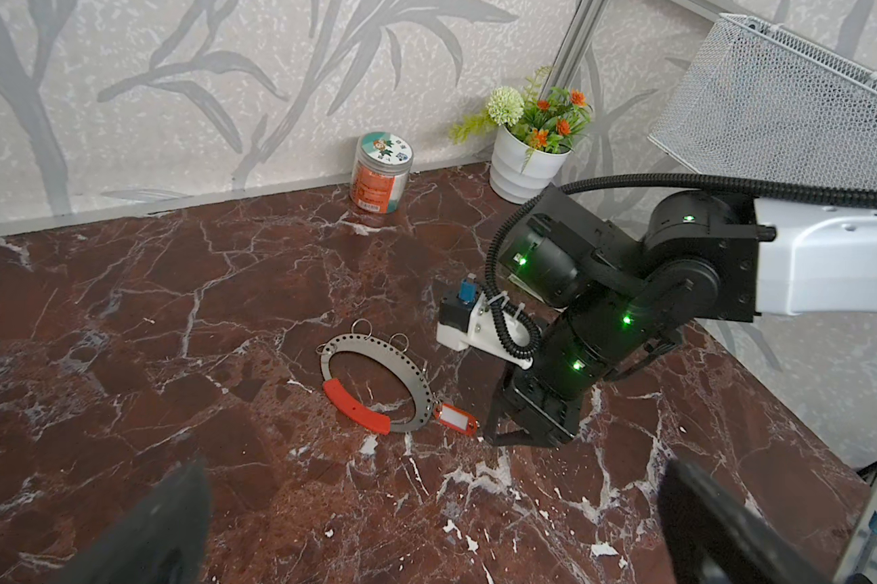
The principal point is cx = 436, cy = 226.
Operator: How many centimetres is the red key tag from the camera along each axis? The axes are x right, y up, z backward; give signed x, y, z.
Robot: (1.5, -18.7, -49.0)
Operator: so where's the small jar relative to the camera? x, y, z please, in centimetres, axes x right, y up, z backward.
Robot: (-7.6, 8.1, -64.2)
